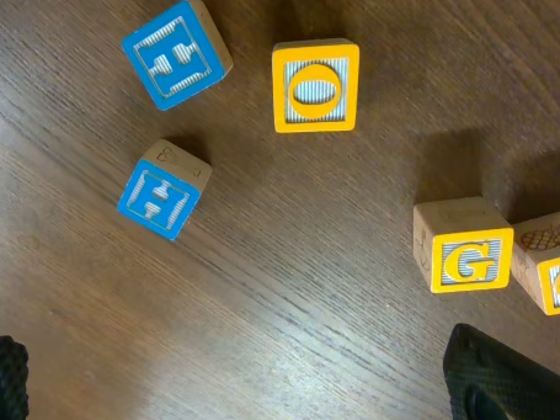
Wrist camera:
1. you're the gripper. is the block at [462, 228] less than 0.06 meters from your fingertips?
No
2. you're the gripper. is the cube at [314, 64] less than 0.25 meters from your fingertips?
Yes
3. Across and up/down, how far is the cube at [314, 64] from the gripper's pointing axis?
0.033 meters right, then 0.058 meters up
